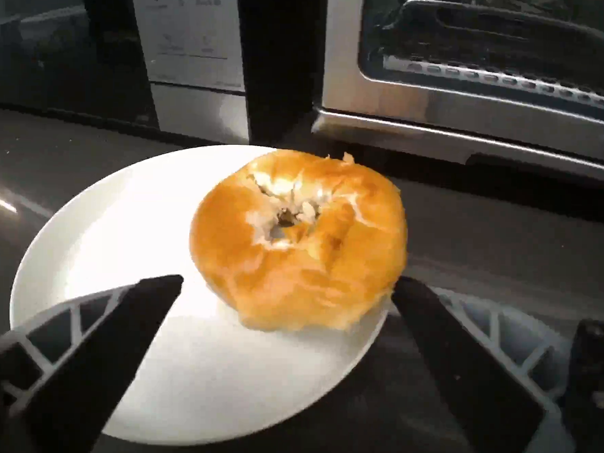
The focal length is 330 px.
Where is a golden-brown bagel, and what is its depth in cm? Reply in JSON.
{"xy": [325, 269], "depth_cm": 11.2}
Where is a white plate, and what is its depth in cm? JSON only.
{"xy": [73, 257], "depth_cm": 16.4}
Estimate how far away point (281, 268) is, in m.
0.12
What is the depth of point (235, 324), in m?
0.14
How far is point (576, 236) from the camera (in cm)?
18.4
